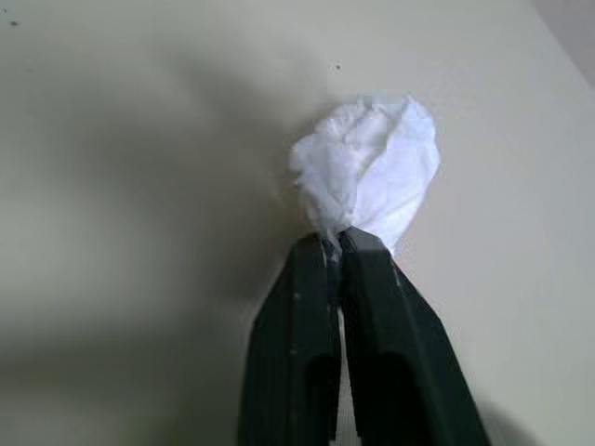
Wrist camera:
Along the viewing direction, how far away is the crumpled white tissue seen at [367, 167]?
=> 9.8 cm
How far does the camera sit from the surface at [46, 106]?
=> 8.8 cm
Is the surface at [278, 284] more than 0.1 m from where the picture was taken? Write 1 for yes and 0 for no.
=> 0
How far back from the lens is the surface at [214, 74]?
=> 11.2 cm
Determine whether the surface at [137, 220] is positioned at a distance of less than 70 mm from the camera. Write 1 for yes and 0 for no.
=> 0
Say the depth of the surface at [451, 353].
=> 6.2 cm
